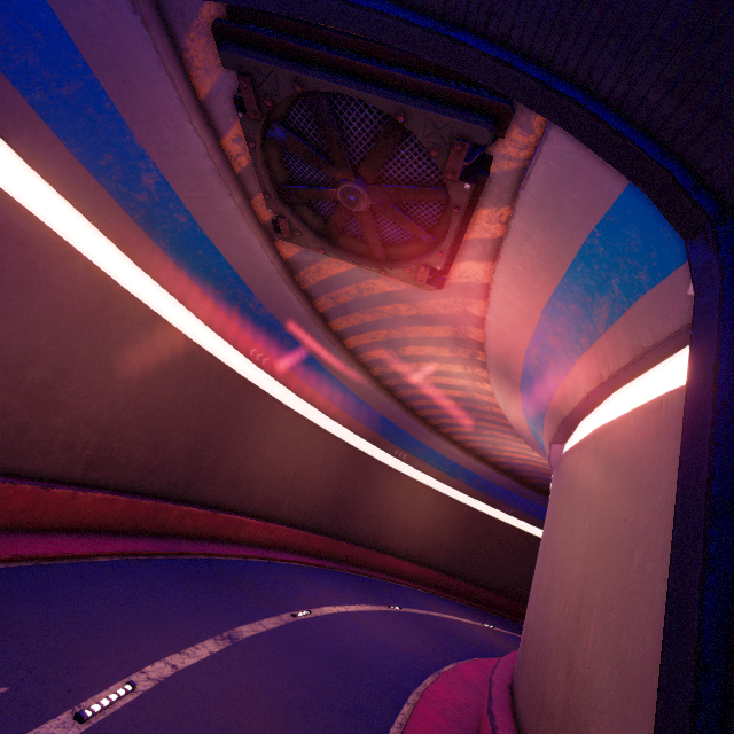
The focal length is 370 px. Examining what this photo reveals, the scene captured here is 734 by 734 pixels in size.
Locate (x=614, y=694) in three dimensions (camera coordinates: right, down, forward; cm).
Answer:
(331, 439, 492)

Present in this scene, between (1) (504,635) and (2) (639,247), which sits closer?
(2) (639,247)

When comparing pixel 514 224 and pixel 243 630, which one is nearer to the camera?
pixel 514 224

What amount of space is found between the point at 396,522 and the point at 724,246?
29.8 m

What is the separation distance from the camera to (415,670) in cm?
1268

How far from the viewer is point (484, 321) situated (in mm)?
12109

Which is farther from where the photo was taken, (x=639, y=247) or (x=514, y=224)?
(x=514, y=224)

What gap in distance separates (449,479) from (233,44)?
3293 cm

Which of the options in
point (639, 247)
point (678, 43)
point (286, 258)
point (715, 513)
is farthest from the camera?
point (286, 258)

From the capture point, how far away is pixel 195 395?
16.1 metres

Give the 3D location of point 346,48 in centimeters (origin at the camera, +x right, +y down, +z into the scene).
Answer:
(-38, -601, 693)

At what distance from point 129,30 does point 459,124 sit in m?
6.81

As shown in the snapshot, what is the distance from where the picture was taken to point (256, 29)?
22.1ft

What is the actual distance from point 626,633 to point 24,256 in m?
14.5

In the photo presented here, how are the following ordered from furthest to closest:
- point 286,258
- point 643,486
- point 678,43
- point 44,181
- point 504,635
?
point 504,635 → point 286,258 → point 44,181 → point 643,486 → point 678,43

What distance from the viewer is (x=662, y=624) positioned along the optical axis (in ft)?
14.8

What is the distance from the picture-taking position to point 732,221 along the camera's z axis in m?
4.53

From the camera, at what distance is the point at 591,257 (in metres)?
7.19

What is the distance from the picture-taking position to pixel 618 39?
466cm

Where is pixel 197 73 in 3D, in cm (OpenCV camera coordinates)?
(-388, -672, 842)

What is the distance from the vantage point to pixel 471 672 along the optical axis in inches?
564

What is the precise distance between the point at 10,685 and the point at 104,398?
8539 mm

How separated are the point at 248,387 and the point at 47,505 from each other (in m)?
9.07
